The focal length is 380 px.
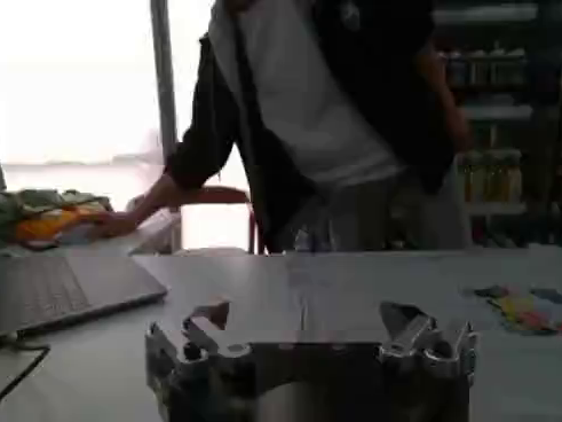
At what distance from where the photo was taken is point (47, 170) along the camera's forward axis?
2.126 meters

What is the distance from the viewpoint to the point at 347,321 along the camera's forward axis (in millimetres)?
468

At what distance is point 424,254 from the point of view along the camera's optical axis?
712 millimetres

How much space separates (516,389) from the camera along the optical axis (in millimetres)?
335

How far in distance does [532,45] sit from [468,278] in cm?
125.2

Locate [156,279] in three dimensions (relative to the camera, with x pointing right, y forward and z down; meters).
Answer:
(-0.194, 0.588, 0.106)

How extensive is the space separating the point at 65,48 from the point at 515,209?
7.377 ft

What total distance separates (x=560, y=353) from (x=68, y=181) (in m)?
2.321

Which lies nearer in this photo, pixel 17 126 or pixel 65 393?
pixel 65 393

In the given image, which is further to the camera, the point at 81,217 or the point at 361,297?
the point at 81,217

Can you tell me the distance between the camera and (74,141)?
2083mm

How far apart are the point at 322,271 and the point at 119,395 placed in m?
0.376

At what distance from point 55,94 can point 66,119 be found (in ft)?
0.458

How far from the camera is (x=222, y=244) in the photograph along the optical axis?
2117 millimetres

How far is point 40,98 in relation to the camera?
2037mm

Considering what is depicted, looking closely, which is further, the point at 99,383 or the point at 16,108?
the point at 16,108

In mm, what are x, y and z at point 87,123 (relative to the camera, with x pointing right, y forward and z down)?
(-1053, 2058, -476)

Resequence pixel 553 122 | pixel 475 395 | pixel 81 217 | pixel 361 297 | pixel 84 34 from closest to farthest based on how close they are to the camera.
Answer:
pixel 475 395 < pixel 361 297 < pixel 81 217 < pixel 553 122 < pixel 84 34

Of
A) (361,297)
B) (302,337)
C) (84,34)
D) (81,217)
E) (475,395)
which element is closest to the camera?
(475,395)

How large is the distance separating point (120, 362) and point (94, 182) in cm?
196.9

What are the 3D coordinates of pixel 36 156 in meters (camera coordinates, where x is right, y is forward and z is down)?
(-1.371, 2.110, -0.304)

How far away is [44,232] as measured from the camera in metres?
0.876

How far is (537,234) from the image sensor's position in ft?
4.585
